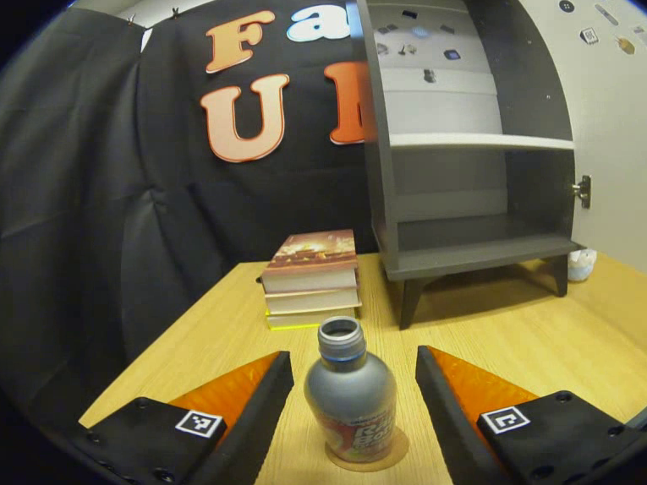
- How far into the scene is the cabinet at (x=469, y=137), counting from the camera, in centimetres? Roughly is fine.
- About 31 centimetres.
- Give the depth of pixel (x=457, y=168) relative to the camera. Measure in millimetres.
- About 557 millimetres.
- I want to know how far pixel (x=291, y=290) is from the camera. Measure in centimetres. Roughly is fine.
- About 48 centimetres.
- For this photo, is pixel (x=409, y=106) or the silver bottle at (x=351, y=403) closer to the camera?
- The silver bottle at (x=351, y=403).
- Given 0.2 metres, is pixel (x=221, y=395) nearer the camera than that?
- Yes.
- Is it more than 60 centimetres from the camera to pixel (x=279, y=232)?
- Yes.
